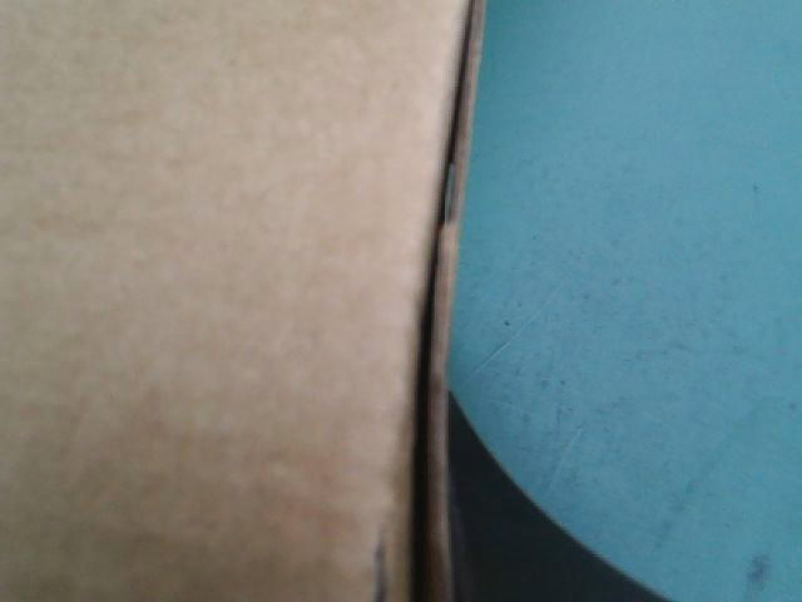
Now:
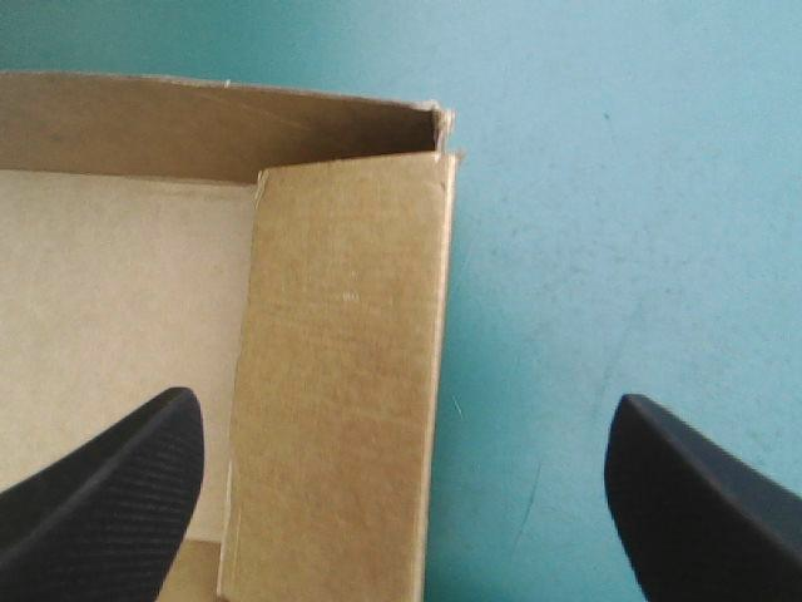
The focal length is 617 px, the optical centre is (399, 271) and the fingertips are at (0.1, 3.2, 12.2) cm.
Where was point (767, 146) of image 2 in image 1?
out of view
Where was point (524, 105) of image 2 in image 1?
[662, 153]
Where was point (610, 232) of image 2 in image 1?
[733, 315]
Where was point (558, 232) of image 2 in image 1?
[669, 296]
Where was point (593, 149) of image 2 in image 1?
[732, 219]
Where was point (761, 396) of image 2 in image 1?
out of view
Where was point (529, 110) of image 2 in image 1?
[667, 159]
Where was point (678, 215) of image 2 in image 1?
out of view
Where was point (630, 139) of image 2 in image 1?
[779, 220]
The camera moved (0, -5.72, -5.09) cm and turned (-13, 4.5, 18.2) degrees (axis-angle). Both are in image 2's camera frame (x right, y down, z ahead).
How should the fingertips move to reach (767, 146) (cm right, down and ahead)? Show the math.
Same point in image 1: out of view, so can't triangulate
Estimated depth ~ 29.1 cm
Right of the camera ~ 17.2 cm
Down from the camera ~ -5.8 cm
From the fingertips = (right, down, depth) - fingertips = (17.2, -5.8, 29.1) - (0.1, 3.2, 12.2) = (17.1, -9.0, 16.9) cm
If I closed now, would that point be between the fingertips? no
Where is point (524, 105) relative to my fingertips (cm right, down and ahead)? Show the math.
Same point in image 1: (662, 153)
Lens distortion: small
Without the rotation = (662, 153) rotated by (13, -4.5, -18.2) degrees = (552, -69)
Shift in y = -69 - 105 = -174 px
Pixels from centre = -69 - 271 = -340 px
Depth = (focal length * move down - pixels from centre * move ahead) / shift = (617 * (-5.72) - (-340) * (-5.09)) / (-174) = (-3529.24 - 1730.6) / (-174) = -5259.84 / (-174) = 30.2 cm
Right of the camera = (x - centre x) * depth / focal length = (524 - 399) * 30.2 / 617 = 6.1 cm
Down from the camera = (y - centre y) * depth / focal length = (105 - 271) * 30.2 / 617 = -8.1 cm
From the fingertips = (right, down, depth) - fingertips = (6.1, -8.1, 30.2) - (0.1, 3.2, 12.2) = (6.0, -11.3, 18.0) cm
If I closed now, would that point be between the fingertips? no
